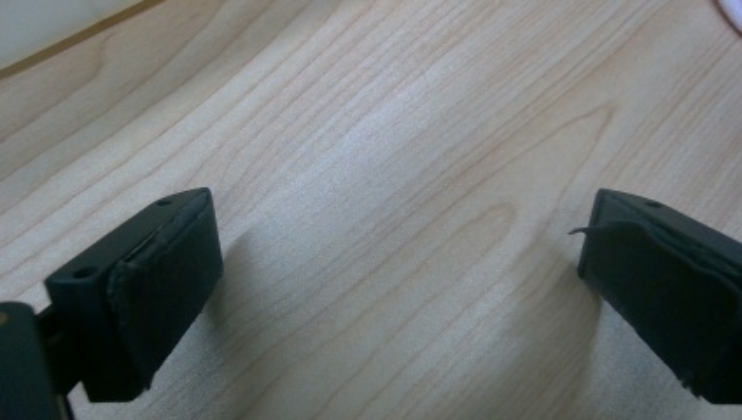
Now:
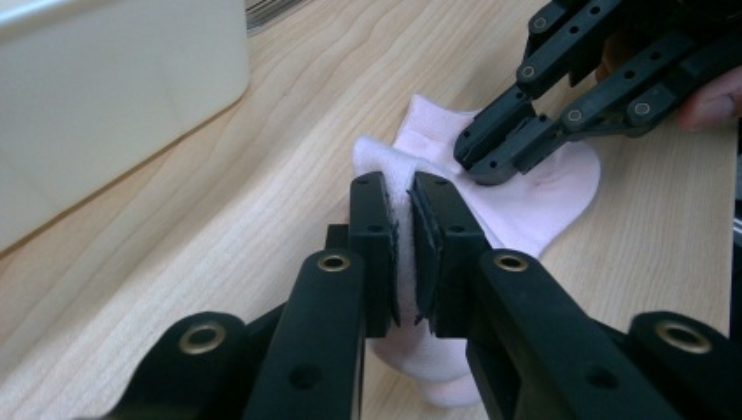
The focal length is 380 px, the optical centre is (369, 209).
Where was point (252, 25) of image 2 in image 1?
out of view
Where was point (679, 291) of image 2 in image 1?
out of view
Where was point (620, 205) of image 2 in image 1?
out of view
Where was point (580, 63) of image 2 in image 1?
out of view
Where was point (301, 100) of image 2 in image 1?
out of view
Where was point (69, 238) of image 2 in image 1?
out of view
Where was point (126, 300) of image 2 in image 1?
out of view
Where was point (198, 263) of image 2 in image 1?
out of view
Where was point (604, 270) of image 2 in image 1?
out of view
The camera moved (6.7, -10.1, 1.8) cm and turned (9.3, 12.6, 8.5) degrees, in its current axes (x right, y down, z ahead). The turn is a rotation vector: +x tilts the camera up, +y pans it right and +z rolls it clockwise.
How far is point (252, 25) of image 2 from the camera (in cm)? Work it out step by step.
In image 1: out of view, so can't triangulate
Depth ≈ 23.4 cm
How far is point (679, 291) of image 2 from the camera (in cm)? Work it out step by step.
In image 1: out of view, so can't triangulate
Depth ≈ 16.8 cm
